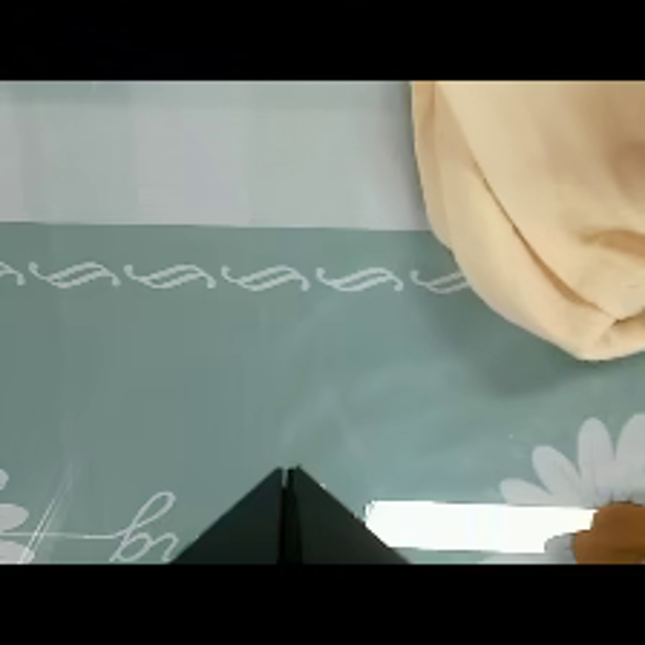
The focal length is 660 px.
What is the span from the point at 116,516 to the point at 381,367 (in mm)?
139

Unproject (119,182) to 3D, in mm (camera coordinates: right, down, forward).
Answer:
(-62, -68, 254)

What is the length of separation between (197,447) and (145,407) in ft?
0.096

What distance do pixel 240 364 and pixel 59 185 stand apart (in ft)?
0.329

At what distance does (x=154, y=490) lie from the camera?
0.300 metres

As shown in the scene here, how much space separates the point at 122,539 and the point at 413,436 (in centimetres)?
14.3

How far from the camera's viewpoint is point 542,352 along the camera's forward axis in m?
0.278

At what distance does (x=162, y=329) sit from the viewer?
0.274 metres

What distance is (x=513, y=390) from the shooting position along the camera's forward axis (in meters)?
0.285

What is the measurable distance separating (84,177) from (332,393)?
13.3cm

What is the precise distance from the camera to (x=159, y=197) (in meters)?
0.256

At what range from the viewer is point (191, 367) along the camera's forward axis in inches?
11.00

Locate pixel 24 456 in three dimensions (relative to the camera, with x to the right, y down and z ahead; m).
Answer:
(-0.114, 0.044, 0.294)

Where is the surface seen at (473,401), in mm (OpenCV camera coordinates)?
(84, 19, 287)

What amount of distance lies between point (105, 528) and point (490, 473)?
17.8 centimetres

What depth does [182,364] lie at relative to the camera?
10.99 inches

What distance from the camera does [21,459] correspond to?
29.4cm

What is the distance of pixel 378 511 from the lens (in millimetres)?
301
